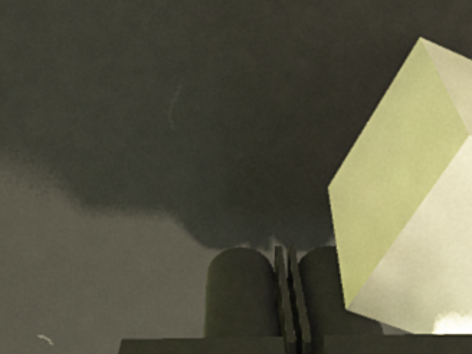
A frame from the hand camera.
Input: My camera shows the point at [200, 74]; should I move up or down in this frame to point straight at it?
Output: Up.
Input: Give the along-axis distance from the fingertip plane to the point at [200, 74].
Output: ~0.7 cm.
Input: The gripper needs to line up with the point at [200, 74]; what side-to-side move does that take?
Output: 1.6 cm left.
